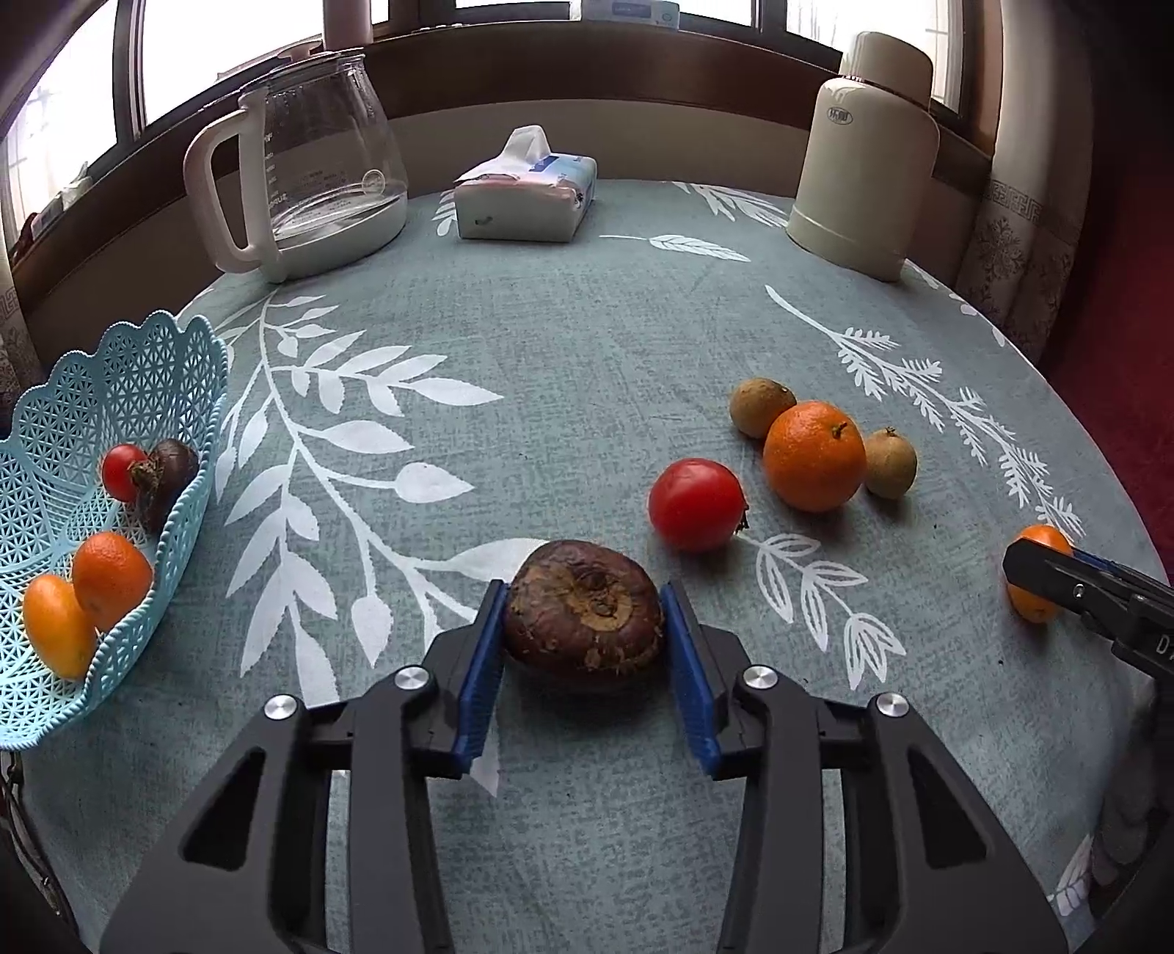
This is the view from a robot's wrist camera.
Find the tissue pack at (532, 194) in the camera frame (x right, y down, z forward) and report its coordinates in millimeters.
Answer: (-36, -206, 276)
